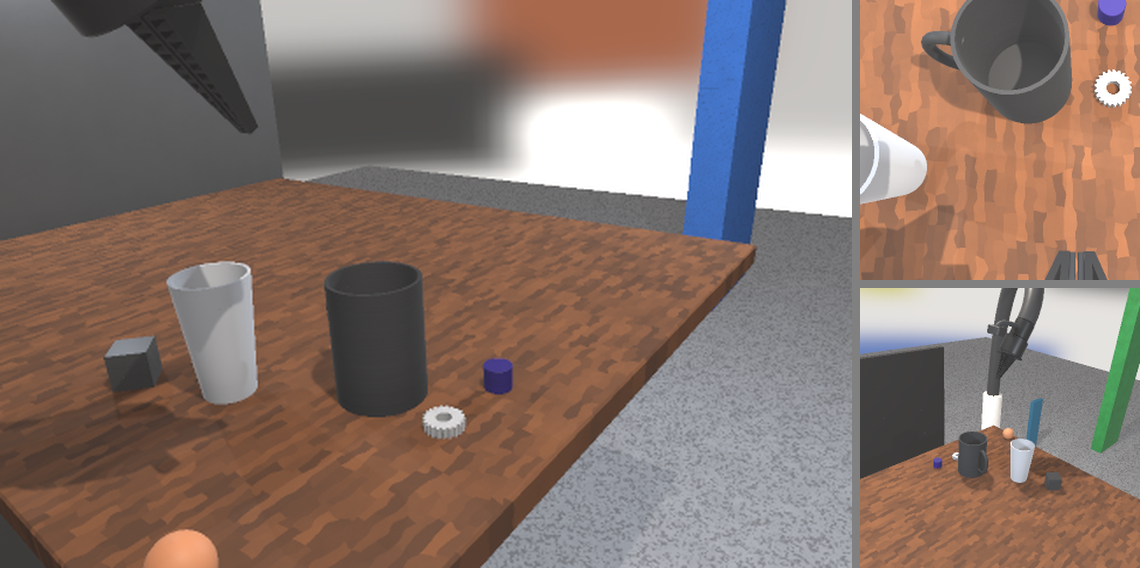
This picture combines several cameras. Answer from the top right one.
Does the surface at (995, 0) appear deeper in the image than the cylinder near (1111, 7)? no
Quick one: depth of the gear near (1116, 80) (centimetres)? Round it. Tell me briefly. The estimated depth of the gear near (1116, 80) from the camera is 37 cm.
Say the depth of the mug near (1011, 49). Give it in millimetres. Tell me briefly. The mug near (1011, 49) appears at a camera distance of 395 mm.
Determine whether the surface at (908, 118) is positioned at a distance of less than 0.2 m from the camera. no
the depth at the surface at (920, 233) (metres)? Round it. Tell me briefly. In camera coordinates, the surface at (920, 233) has a depth of 0.39 m.
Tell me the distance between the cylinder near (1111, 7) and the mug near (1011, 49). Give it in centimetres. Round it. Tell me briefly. The distance from the cylinder near (1111, 7) to the mug near (1011, 49) is 10 cm.
